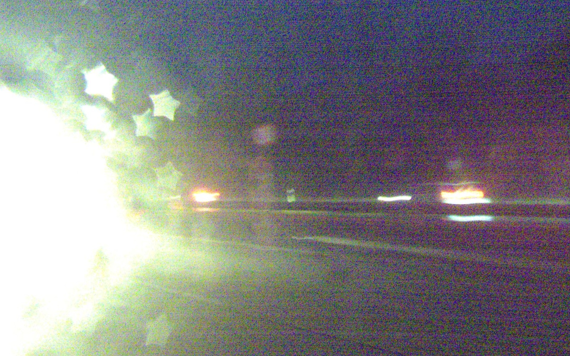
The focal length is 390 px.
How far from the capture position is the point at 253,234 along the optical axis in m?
12.5

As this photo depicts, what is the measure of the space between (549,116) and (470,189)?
52.9 ft

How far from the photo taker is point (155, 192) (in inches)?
1767

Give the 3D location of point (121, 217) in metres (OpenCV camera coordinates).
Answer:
(-7.31, 1.72, 17.43)

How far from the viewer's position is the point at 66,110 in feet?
237

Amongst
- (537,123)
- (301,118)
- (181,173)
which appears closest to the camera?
(537,123)

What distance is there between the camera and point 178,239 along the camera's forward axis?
1314 centimetres

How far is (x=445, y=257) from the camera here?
27.1 ft

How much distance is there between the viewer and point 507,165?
2358cm

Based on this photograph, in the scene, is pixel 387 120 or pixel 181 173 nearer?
pixel 387 120

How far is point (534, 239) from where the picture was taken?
7641 millimetres

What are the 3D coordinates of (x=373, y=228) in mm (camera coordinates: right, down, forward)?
(2099, 1159, 9335)

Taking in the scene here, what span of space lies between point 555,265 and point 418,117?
69.5 ft

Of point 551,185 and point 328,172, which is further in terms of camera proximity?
point 328,172

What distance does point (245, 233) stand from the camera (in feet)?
41.9

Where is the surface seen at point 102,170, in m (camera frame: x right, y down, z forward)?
(-28.86, -1.19, 61.96)

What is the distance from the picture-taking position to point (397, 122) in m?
33.3

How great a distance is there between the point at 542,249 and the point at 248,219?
24.4 ft

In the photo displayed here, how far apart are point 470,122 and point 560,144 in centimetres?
1072

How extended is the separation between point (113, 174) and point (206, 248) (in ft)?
179

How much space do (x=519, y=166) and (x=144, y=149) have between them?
1776 inches

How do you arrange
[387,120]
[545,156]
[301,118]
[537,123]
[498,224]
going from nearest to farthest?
[498,224] < [545,156] < [537,123] < [301,118] < [387,120]

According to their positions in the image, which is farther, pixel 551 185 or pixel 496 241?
pixel 551 185
